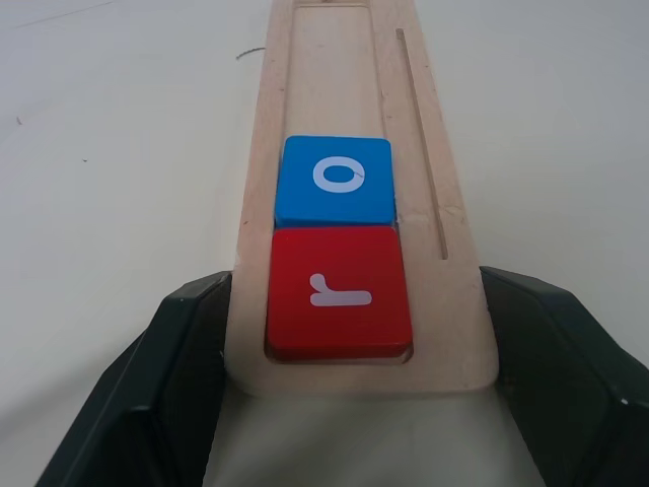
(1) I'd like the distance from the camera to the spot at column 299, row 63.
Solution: 14.6 centimetres
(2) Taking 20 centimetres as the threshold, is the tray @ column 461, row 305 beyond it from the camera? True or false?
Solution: False
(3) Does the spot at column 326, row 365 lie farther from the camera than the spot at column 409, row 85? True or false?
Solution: False
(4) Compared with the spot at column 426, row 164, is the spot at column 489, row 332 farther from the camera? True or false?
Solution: False
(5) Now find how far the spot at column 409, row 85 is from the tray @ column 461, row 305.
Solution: 8.3 centimetres
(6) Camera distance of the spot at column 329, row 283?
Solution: 8.9 centimetres
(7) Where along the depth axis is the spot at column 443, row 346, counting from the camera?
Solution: 8.7 centimetres
